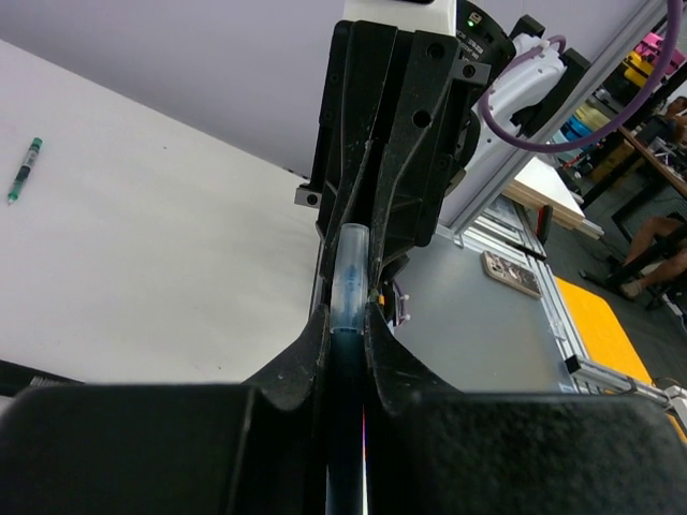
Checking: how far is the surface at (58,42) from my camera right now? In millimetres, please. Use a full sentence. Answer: Seen from the camera, the surface at (58,42) lies at a depth of 694 millimetres.
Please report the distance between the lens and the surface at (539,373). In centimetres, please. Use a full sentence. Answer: In this image, the depth of the surface at (539,373) is roughly 73.0 centimetres.
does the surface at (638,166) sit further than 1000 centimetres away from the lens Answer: No
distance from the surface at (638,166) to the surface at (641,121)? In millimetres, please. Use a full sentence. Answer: The surface at (638,166) and the surface at (641,121) sit about 463 millimetres from each other.
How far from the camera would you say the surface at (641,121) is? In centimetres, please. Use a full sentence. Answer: The z-distance from the camera to the surface at (641,121) is 407.1 centimetres.
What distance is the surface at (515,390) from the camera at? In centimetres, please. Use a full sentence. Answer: Looking through the camera, the surface at (515,390) is about 67.0 centimetres away.
